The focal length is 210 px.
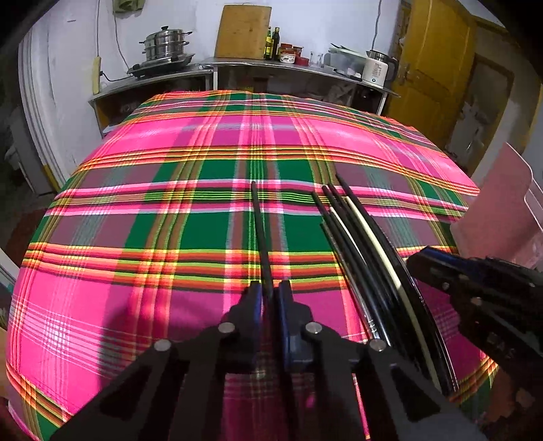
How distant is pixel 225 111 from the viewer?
0.307 metres

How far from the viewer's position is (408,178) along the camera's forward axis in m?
0.233

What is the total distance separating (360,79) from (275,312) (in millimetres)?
1287

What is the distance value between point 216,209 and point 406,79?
157.1cm

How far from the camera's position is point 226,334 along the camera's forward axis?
0.244 ft

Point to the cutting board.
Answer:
(242, 31)

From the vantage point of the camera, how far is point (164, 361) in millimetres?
56

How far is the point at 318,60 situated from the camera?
1033 mm

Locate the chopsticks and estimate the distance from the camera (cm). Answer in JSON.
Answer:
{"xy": [359, 237], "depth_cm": 16.0}

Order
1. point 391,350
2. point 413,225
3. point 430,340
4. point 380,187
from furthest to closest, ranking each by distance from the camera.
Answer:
point 380,187, point 413,225, point 430,340, point 391,350

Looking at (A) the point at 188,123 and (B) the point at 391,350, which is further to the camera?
(A) the point at 188,123

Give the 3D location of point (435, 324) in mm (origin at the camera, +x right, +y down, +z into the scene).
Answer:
(127, 69, 109)

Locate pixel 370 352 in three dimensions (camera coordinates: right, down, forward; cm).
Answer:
(3.8, 4.4, 6.1)

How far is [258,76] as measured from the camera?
3.540 ft

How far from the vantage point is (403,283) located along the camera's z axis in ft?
0.440

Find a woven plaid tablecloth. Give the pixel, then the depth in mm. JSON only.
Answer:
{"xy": [203, 163], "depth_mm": 201}

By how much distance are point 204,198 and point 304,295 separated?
0.369 ft

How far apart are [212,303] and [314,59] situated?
156.5 centimetres

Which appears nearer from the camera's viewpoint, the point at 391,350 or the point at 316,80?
the point at 391,350

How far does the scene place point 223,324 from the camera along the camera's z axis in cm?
8.0

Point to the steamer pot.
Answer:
(166, 44)
